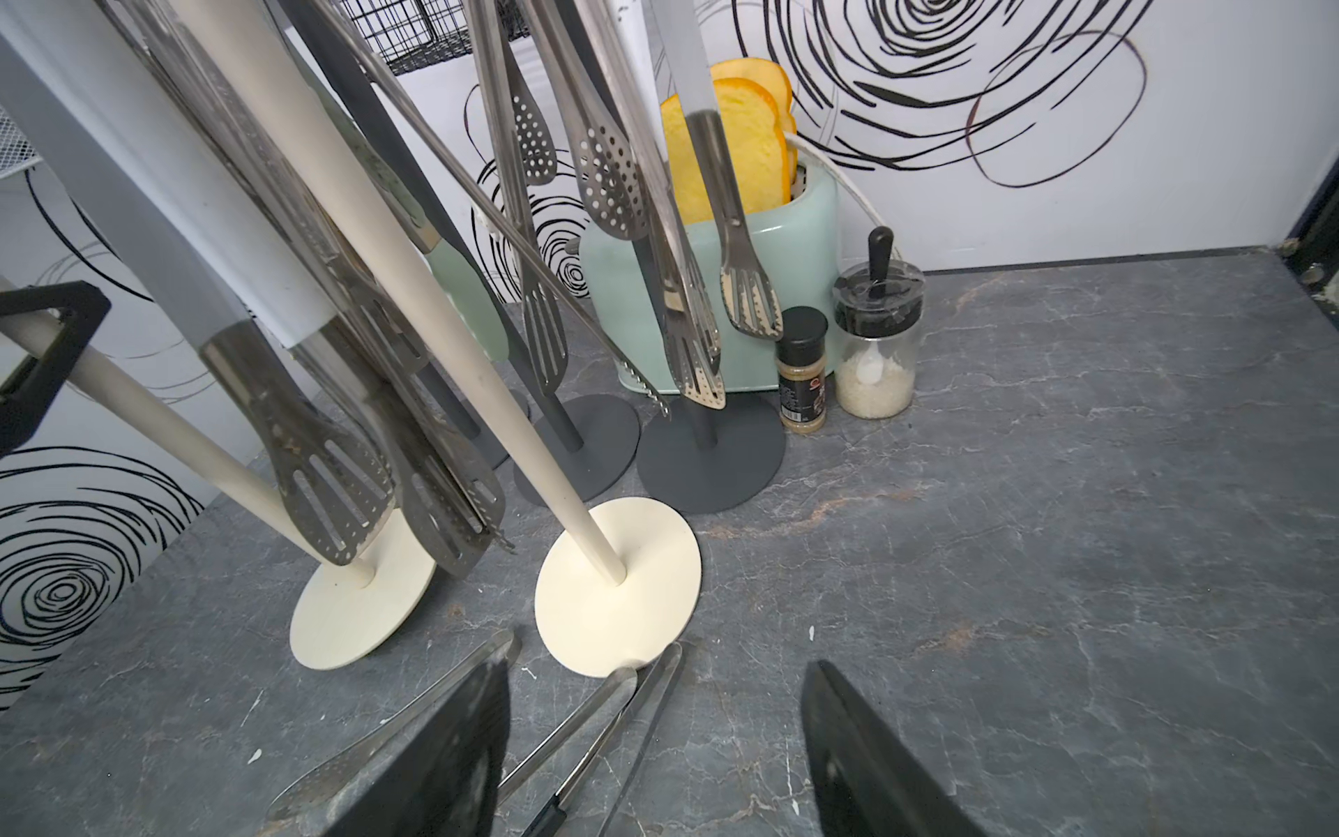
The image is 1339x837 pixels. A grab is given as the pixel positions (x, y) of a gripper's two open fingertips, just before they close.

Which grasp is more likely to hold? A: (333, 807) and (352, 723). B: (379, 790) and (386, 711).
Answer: A

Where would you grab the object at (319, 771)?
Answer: [[326, 806], [341, 741]]

